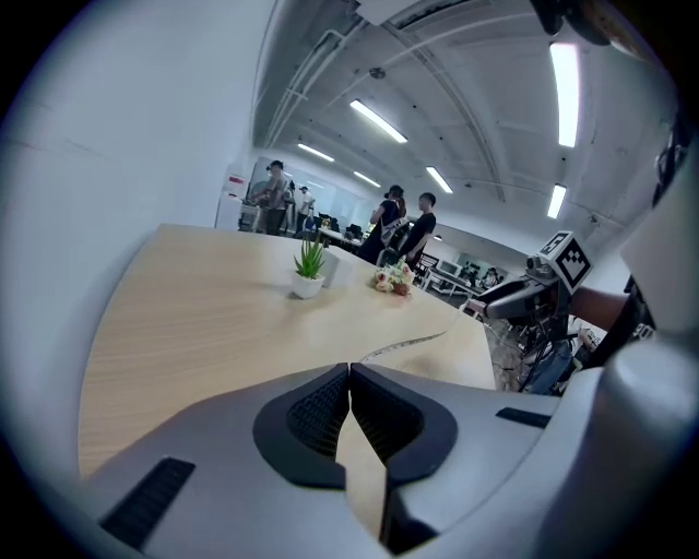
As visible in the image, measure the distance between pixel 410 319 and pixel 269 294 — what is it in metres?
0.348

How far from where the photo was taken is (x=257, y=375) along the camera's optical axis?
14.8cm

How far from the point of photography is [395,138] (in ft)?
7.942

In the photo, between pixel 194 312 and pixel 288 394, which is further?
pixel 194 312

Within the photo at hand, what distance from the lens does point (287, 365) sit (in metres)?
0.176

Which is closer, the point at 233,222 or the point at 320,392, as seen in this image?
the point at 320,392

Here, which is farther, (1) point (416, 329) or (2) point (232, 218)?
(2) point (232, 218)

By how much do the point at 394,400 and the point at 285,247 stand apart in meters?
0.706

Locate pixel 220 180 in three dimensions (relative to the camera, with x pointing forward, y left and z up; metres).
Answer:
(1.450, 1.484, 1.183)

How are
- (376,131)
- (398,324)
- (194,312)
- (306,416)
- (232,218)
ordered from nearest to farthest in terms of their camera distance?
(306,416)
(194,312)
(398,324)
(232,218)
(376,131)

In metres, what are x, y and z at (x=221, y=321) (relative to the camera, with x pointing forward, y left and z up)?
(0.191, 0.174, -0.054)

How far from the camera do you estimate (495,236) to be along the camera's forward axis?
357.8 centimetres

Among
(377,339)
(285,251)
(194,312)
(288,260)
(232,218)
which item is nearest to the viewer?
(194,312)

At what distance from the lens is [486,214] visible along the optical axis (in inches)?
143.92

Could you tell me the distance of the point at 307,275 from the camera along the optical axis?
0.324 meters

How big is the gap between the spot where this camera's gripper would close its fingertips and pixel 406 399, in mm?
54

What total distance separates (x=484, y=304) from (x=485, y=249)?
17.579 feet

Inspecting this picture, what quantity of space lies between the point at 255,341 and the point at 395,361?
20.9 cm

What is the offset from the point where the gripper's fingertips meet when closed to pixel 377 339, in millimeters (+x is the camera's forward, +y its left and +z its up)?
(178, -45, -50)

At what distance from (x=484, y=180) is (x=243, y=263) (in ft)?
17.811

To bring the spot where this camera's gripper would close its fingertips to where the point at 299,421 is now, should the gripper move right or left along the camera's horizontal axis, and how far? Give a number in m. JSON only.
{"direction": "left", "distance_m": 0.028}

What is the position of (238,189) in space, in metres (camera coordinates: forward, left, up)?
(1.836, 1.490, 1.271)

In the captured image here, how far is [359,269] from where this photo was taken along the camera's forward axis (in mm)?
759

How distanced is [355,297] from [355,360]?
0.226 meters

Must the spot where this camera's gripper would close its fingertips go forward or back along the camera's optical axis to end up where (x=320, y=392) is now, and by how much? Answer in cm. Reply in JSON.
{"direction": "back", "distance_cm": 3.9}

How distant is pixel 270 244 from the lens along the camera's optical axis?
642mm

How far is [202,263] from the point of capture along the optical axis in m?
0.304
